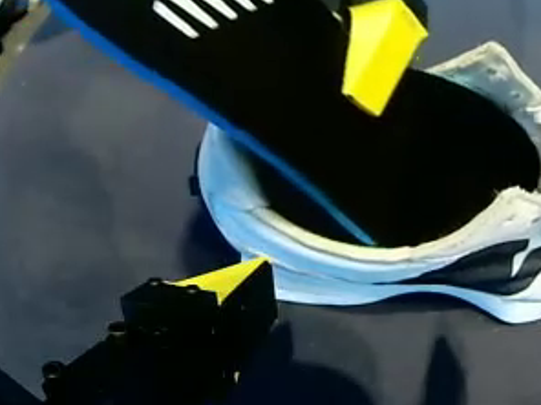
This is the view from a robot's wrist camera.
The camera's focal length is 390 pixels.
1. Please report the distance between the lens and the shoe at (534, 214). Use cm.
12 cm
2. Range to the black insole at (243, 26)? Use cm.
10 cm
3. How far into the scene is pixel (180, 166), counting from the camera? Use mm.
258 mm
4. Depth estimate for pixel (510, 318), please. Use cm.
18 cm
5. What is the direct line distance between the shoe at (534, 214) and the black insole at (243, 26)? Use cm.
12 cm
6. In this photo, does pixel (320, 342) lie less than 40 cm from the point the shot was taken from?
yep
